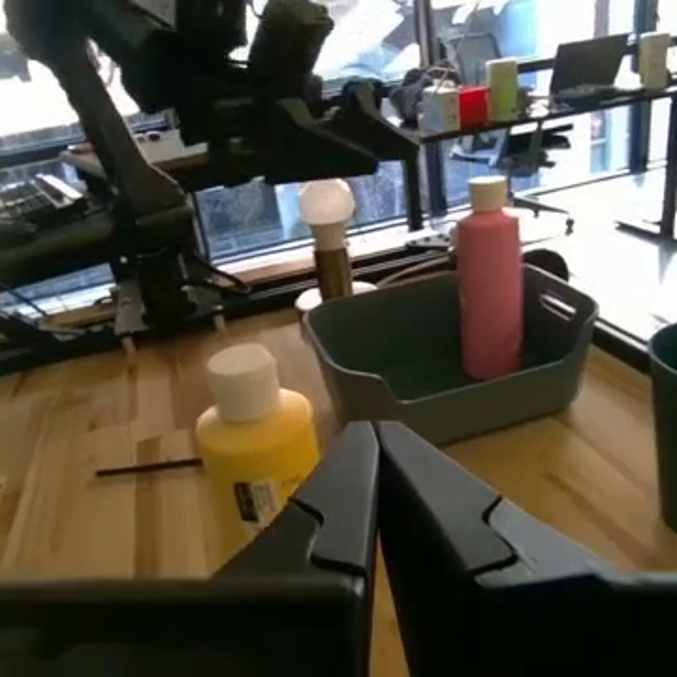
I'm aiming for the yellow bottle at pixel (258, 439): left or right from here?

left

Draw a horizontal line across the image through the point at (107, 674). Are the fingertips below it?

no

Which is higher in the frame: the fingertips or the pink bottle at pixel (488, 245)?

the pink bottle at pixel (488, 245)

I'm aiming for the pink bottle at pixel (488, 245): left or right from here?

right

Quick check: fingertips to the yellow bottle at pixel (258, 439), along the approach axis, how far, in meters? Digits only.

0.115

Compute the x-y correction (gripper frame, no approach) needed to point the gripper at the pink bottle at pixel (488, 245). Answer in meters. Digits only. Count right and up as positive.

[0.112, -0.042]

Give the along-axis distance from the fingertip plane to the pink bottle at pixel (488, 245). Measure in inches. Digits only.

14.3

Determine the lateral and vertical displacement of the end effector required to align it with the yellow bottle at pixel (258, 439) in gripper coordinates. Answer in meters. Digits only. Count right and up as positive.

[-0.038, -0.067]

